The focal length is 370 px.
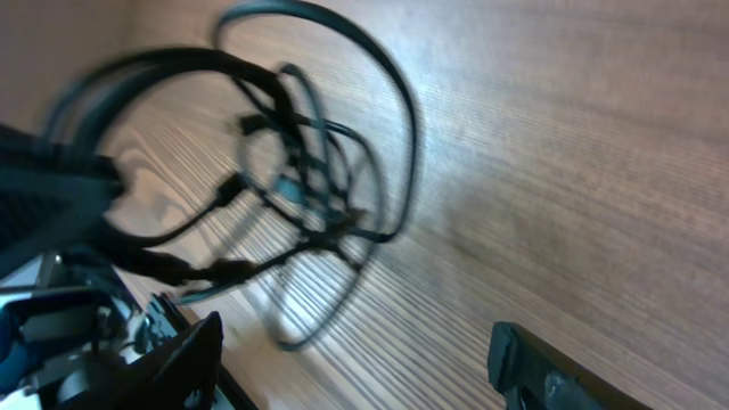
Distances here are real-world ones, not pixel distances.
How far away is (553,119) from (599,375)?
178mm

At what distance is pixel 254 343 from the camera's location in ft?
1.402

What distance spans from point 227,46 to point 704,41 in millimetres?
502

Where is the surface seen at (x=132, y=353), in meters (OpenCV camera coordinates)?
(-0.328, 0.215, 0.525)

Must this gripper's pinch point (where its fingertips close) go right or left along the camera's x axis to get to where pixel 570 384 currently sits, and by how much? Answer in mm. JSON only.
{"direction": "right", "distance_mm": 36}

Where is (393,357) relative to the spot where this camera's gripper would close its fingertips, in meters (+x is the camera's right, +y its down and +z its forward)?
(0.029, 0.100, 0.231)

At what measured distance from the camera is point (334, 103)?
0.390 m

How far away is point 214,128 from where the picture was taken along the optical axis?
509 mm

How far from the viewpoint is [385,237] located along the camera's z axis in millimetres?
340

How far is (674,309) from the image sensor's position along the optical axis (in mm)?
221

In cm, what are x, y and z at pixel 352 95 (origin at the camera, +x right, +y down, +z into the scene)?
(-0.8, -11.1, 37.7)

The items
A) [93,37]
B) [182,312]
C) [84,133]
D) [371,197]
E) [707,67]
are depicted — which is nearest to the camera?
[84,133]

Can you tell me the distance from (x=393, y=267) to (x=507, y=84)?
0.587 ft

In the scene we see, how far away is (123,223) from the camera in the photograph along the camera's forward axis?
0.643 metres

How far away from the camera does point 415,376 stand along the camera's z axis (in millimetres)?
312

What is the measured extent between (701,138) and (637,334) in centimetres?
12.6

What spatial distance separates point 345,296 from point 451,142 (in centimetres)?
17.5

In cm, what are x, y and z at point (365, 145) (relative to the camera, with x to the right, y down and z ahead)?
(0.4, -5.8, 36.2)

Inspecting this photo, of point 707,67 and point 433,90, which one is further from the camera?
point 433,90

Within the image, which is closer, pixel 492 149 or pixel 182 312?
pixel 492 149

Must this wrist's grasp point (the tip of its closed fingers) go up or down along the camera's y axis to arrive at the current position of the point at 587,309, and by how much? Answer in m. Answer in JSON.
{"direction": "down", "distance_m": 0.036}

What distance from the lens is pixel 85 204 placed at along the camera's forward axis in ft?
0.438

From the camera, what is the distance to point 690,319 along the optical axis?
0.217 metres

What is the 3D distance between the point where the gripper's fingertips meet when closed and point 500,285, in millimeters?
215

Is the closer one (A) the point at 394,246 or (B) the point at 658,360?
(B) the point at 658,360

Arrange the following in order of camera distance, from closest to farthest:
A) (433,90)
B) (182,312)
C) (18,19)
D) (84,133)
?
(84,133)
(433,90)
(182,312)
(18,19)

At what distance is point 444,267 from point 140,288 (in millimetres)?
514
